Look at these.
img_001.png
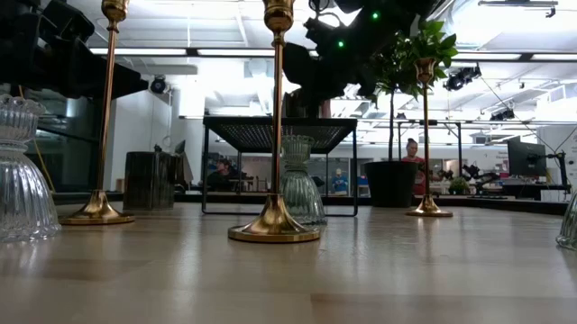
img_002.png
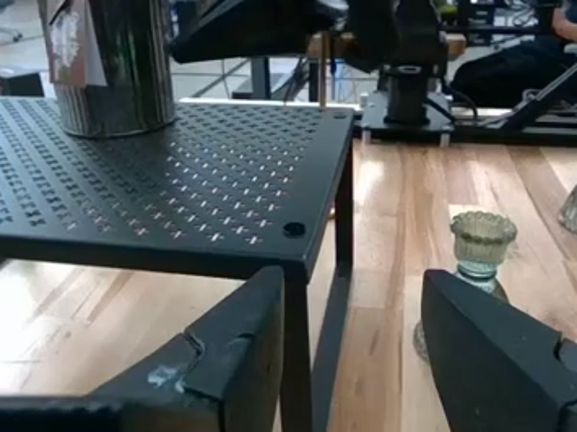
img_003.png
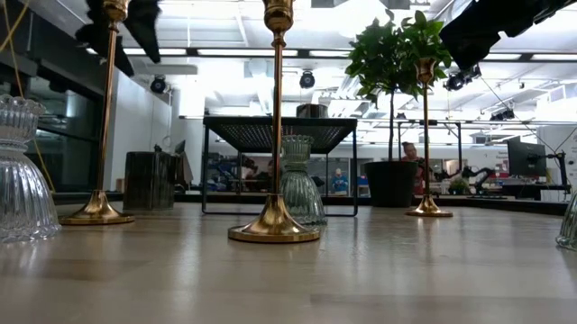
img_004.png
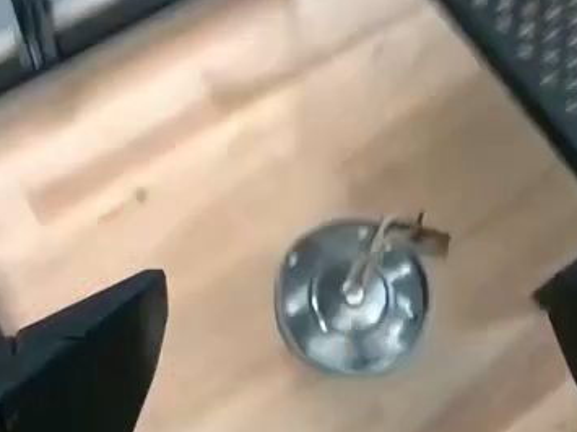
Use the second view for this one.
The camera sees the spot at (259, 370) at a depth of 8 cm.
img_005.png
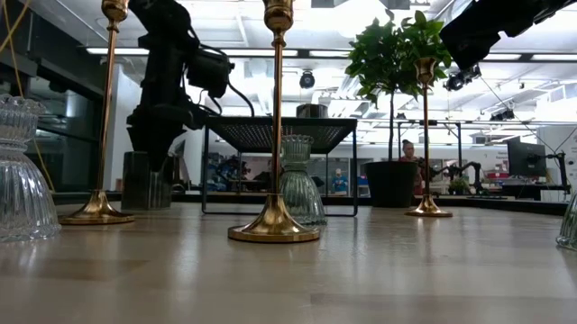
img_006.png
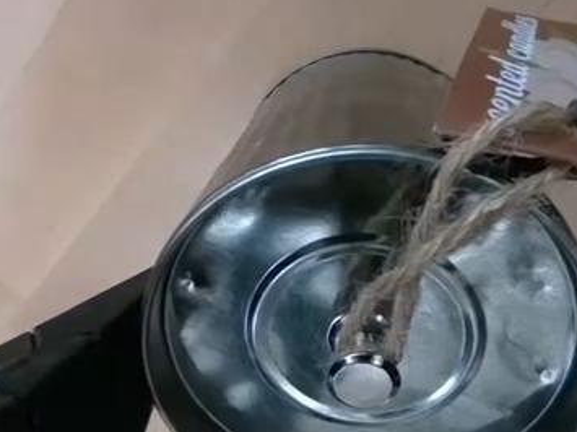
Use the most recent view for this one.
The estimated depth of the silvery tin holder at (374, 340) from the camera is 8 cm.
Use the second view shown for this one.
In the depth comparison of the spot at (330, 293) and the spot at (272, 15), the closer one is the spot at (272, 15).
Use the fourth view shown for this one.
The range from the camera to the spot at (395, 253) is 31 cm.
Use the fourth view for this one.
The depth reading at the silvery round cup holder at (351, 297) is 30 cm.
